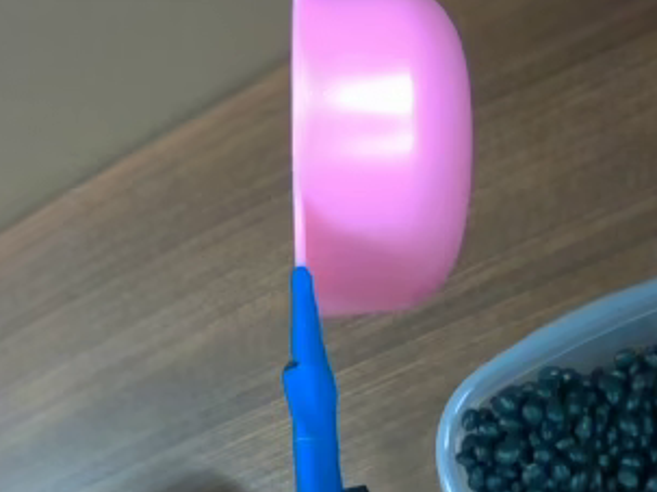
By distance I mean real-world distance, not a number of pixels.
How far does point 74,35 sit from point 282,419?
27.0 centimetres

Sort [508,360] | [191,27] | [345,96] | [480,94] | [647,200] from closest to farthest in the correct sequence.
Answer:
1. [345,96]
2. [508,360]
3. [647,200]
4. [480,94]
5. [191,27]

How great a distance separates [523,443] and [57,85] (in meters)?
0.372

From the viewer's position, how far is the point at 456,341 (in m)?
0.378

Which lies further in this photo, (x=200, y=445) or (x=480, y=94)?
(x=480, y=94)

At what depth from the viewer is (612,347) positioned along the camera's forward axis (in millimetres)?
297

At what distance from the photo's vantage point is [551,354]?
0.290m

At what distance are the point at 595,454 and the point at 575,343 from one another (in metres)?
0.045

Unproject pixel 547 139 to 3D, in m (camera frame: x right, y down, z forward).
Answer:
(0.126, -0.060, 0.409)

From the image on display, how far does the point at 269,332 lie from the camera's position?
0.424 meters

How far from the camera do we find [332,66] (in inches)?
5.29

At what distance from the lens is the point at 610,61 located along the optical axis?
1.365ft

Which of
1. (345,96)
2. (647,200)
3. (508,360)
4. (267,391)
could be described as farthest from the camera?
(267,391)

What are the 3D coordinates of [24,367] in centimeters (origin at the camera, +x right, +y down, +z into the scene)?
(-21.2, 8.5, 48.6)

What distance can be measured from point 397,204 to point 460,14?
375mm

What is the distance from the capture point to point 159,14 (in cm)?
45.5

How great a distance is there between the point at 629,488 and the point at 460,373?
4.54 inches

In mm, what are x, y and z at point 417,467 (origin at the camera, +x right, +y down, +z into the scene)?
(46, 115, 356)

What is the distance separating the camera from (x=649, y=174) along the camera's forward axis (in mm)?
378

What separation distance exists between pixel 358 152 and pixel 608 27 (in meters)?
0.353

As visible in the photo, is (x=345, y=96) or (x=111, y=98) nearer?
(x=345, y=96)

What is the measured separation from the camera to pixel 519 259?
384 mm
